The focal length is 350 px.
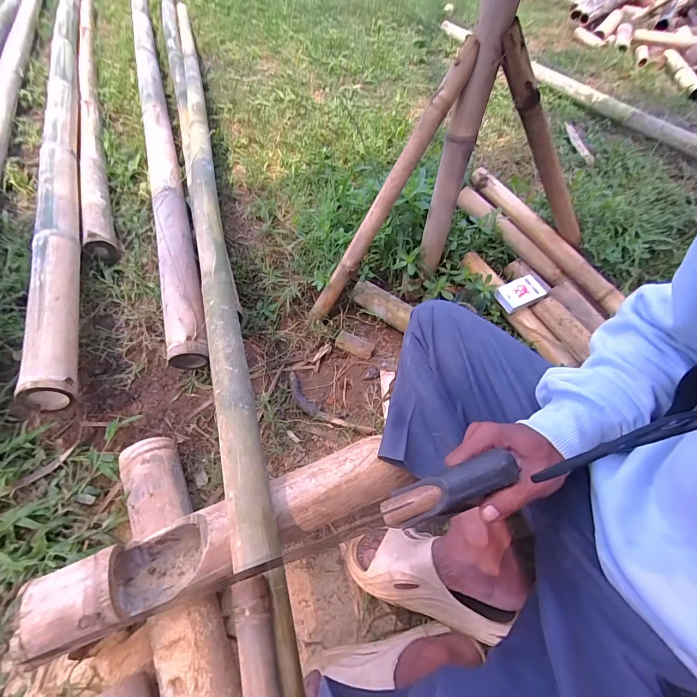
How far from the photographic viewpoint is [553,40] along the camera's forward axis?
5.104 ft

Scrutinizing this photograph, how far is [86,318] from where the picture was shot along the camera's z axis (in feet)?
2.61

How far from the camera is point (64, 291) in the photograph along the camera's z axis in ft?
2.27

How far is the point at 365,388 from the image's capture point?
78.3cm

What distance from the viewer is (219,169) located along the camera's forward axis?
1031 mm

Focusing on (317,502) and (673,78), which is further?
(673,78)

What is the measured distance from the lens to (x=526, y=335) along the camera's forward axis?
0.82 meters

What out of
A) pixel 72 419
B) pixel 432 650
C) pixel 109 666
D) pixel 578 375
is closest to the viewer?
pixel 578 375

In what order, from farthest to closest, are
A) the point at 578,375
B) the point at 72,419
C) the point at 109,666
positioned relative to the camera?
the point at 72,419, the point at 109,666, the point at 578,375

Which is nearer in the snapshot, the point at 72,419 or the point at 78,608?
the point at 78,608

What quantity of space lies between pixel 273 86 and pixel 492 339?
135.1 centimetres

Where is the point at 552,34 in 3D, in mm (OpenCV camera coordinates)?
(931, -1435, 1600)

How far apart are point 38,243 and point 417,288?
0.83m

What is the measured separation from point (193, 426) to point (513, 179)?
3.623ft

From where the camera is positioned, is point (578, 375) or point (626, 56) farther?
point (626, 56)

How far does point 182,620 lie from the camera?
1.509 feet

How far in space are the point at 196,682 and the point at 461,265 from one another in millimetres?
886

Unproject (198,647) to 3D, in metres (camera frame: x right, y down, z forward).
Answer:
(-0.187, 0.375, 0.446)

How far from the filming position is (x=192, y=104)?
104.8 centimetres

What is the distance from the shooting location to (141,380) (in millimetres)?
743

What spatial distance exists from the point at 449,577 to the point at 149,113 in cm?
144.8

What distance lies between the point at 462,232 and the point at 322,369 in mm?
516

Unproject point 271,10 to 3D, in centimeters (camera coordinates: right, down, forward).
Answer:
(-37.3, -164.5, 170.5)
